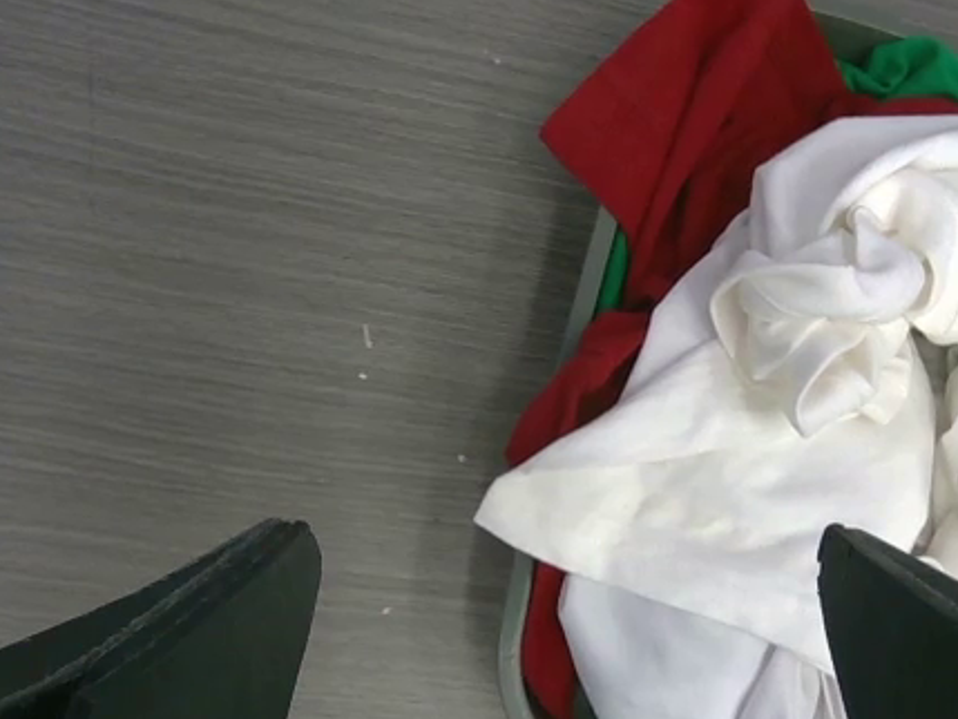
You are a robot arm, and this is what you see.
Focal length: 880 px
1. left or right: which way must the red garment near <684, 81> be moved to line up with the gripper?
Left
2. In the picture, is the red garment near <684, 81> further left or further right than the green garment near <918, 70>?
Left
3. Is advancing the gripper 4.6in enough to take its fingertips past the green garment near <918, 70>? Yes or no?
No
